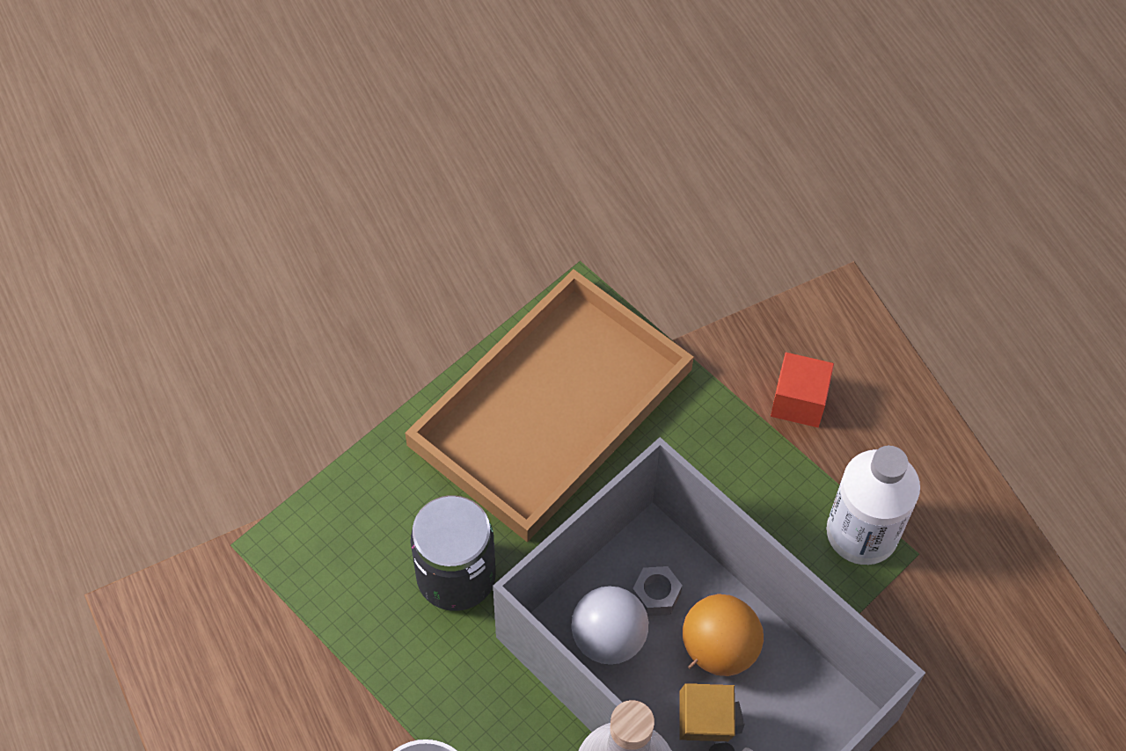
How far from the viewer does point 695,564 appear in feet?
5.160

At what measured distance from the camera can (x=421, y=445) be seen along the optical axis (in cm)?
160.3

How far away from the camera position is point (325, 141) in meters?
2.954

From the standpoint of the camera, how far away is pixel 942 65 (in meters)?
3.051

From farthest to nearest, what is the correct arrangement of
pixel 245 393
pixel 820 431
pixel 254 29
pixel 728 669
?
1. pixel 254 29
2. pixel 245 393
3. pixel 820 431
4. pixel 728 669

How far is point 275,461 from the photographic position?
2.653 m

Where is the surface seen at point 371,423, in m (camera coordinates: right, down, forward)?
(-0.298, 0.075, 2.687)

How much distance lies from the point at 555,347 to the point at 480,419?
0.106 meters

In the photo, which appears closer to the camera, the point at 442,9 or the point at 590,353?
the point at 590,353

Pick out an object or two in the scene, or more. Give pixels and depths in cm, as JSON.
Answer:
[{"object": "tray", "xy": [549, 404], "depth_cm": 165.2}, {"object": "ball", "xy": [610, 625], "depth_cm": 145.7}]

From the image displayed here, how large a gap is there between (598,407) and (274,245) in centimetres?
132.3

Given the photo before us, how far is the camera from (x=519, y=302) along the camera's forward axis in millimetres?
2800

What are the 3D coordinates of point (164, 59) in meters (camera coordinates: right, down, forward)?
(-0.701, -0.557, 3.038)

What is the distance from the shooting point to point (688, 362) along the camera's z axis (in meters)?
1.651

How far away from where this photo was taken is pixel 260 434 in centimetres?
267.5

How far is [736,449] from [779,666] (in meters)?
0.218

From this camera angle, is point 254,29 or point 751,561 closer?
point 751,561

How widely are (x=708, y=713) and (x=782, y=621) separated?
0.499 ft
